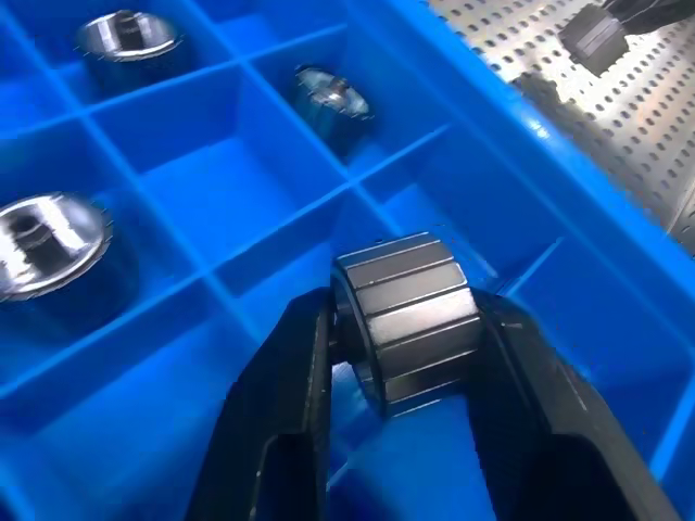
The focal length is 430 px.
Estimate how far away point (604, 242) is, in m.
0.131
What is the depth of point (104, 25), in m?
0.138
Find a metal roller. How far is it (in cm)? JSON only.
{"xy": [408, 320], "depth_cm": 7.5}
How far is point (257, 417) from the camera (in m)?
0.060
